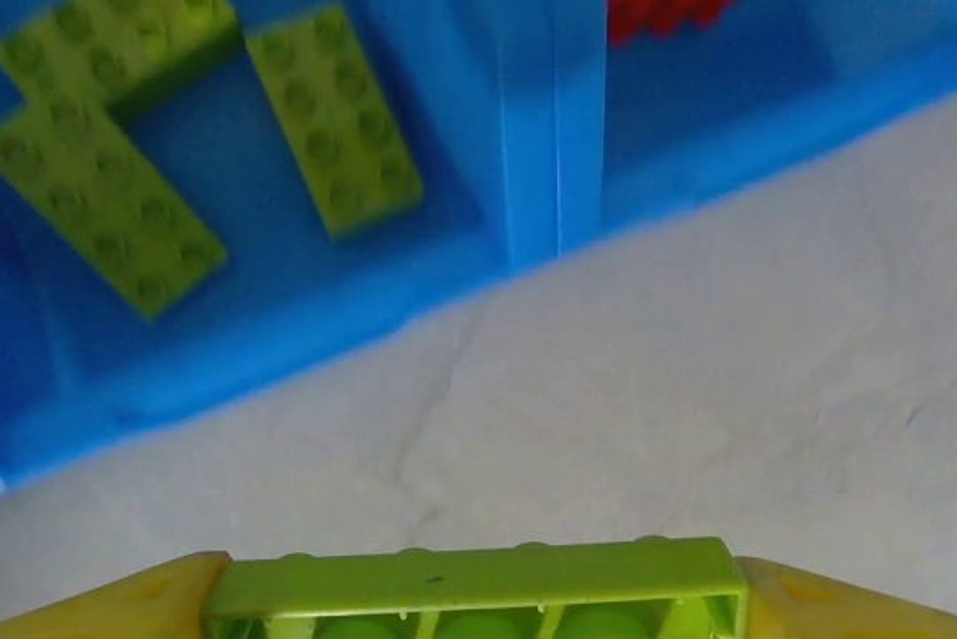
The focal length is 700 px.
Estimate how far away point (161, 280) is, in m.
0.202
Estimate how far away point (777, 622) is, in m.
0.076
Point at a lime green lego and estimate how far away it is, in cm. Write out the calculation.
Location: (317, 76)
Edges: (293, 22), (379, 218)
Apparent size = √((379 - 293)² + (218 - 22)²) = 214 px
True size ≈ 6.4 cm
Distance from the camera = focal length × true size / apparent size = 700 × 6.4 / 214 = 20.9 cm
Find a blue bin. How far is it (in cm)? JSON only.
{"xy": [554, 138], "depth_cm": 14.5}
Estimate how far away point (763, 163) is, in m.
0.187
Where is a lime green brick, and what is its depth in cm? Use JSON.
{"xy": [153, 23], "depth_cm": 20.2}
